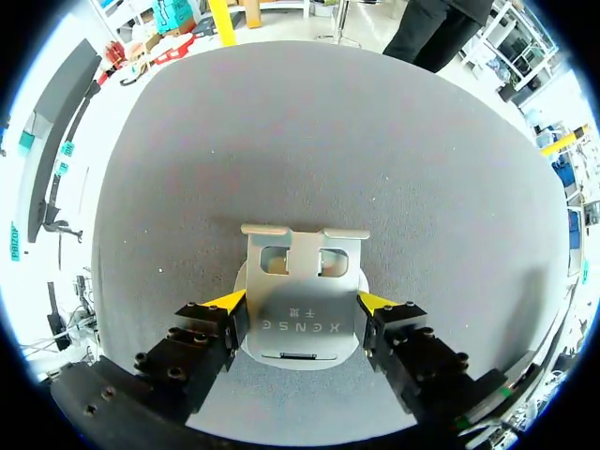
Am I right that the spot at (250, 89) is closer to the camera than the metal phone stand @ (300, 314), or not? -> no
